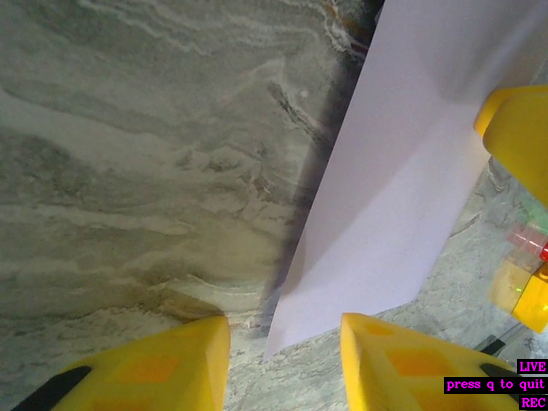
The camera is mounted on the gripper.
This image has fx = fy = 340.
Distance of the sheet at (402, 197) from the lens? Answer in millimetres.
About 114 mm from the camera.
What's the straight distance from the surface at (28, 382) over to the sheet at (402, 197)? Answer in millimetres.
About 110 mm.
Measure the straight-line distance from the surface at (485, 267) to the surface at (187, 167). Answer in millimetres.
Looks like 230 mm.
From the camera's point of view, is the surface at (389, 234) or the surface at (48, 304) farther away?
The surface at (389, 234) lies farther out.
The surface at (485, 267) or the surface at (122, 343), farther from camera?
The surface at (485, 267) is further.
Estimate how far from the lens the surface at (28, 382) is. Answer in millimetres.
Looks like 65 mm.
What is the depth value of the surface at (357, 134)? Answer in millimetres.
Roughly 86 mm.
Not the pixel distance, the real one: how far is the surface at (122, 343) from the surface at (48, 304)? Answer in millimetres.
Approximately 21 mm.
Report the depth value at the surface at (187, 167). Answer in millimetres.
Estimated at 63 mm.
